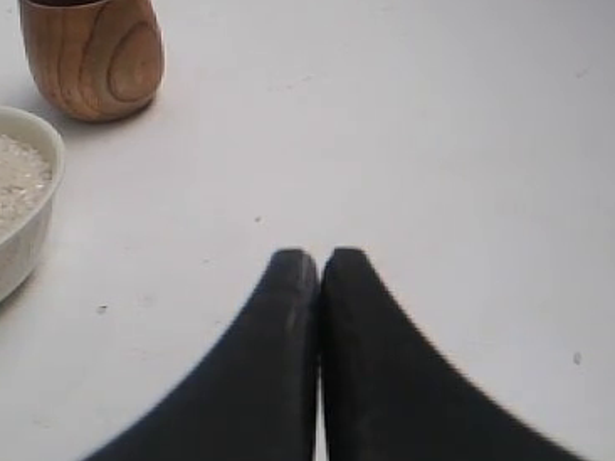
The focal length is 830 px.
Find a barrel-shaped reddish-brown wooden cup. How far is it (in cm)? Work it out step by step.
Location: (91, 37)
Endpoints: (28, 55), (159, 25)
Apparent size = √((159 − 28)² + (55 − 25)²) = 134 px
True size ≈ 7.4 cm
Depth = focal length × true size / apparent size = 830 × 7.4 / 134 = 45.8 cm
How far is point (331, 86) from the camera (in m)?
0.507
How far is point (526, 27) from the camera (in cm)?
56.2
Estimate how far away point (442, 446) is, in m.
0.069
